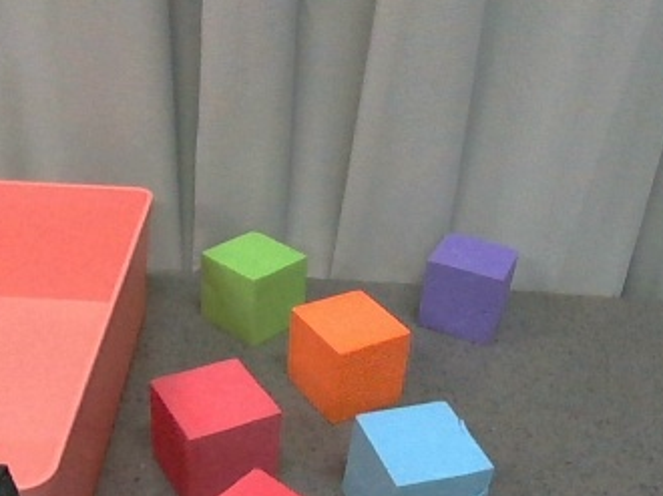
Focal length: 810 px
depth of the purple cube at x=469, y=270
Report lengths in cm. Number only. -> 62.8
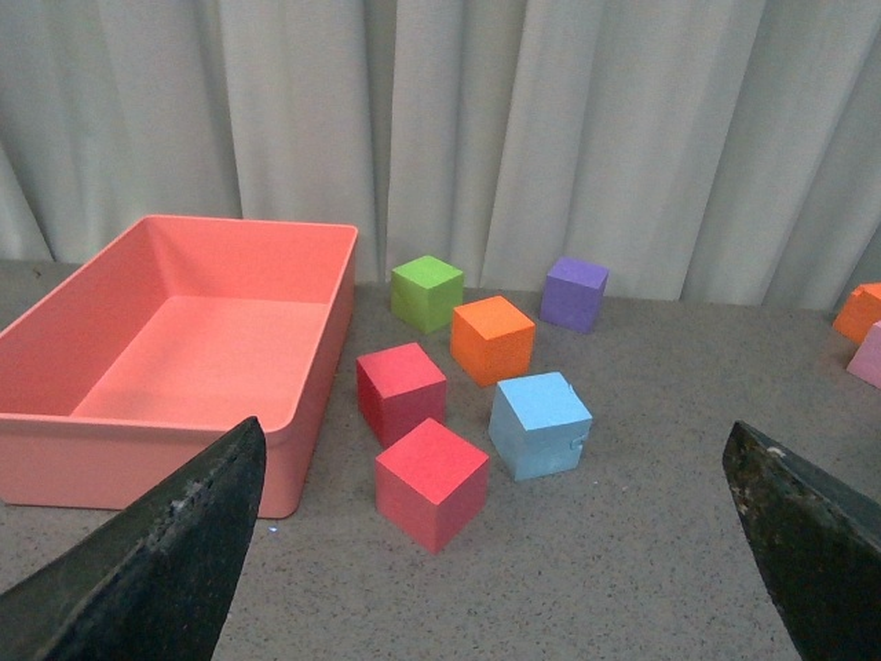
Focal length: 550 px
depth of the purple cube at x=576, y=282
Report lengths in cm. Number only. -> 62.7
